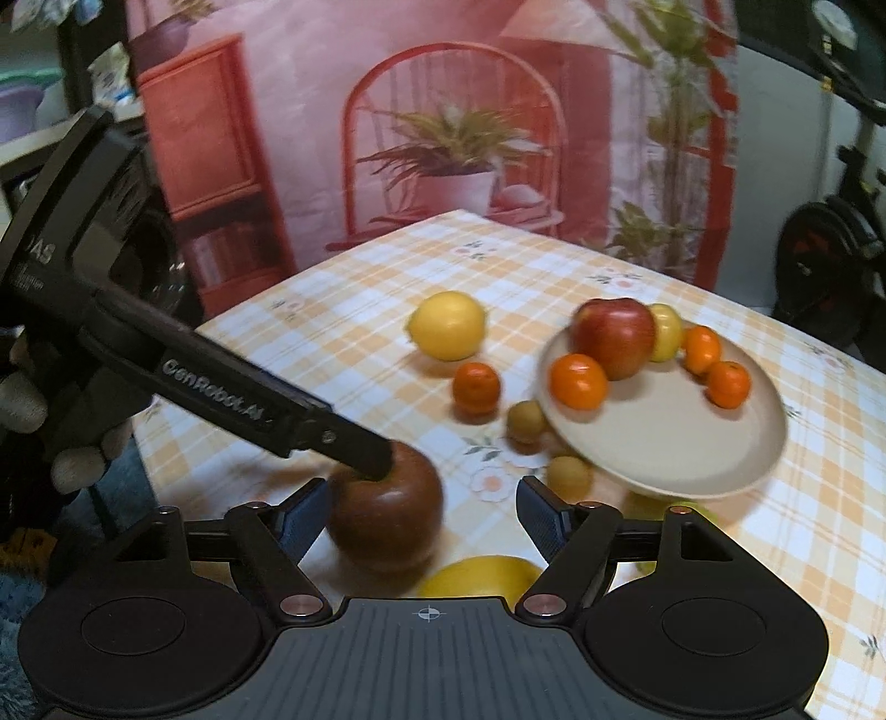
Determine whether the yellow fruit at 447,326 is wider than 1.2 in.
Yes.
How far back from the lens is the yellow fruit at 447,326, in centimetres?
30.6 cm.
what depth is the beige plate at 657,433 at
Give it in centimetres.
24.8 cm.
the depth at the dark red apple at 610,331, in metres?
0.258 m.
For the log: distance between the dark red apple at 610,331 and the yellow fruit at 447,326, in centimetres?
11.9 cm.
